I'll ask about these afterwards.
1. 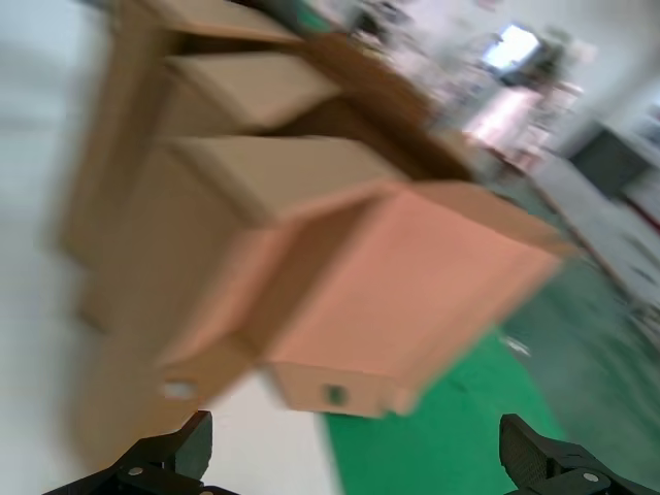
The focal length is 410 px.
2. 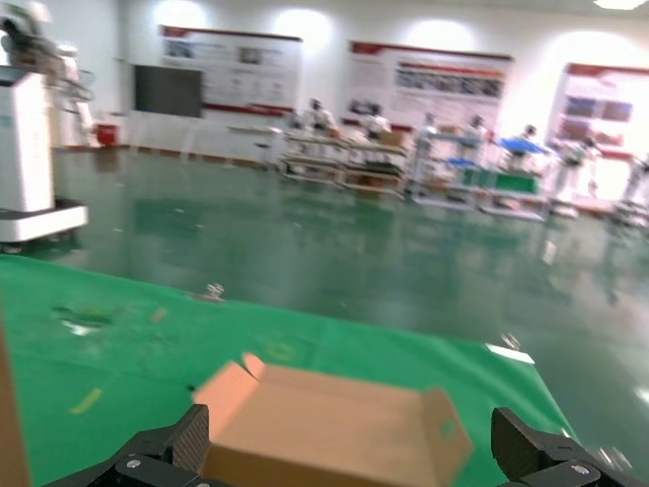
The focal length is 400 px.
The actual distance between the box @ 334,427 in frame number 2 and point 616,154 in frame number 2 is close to 649.8 cm.
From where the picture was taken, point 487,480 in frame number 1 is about 52.8 cm away.
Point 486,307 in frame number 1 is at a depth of 43.4 cm.
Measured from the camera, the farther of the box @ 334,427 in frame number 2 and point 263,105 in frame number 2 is point 263,105 in frame number 2.
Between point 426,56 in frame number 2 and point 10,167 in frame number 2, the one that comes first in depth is point 10,167 in frame number 2.
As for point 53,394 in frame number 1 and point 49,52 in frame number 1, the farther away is point 49,52 in frame number 1.
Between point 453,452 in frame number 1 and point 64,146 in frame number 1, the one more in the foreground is point 64,146 in frame number 1.
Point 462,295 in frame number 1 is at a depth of 40.7 cm.
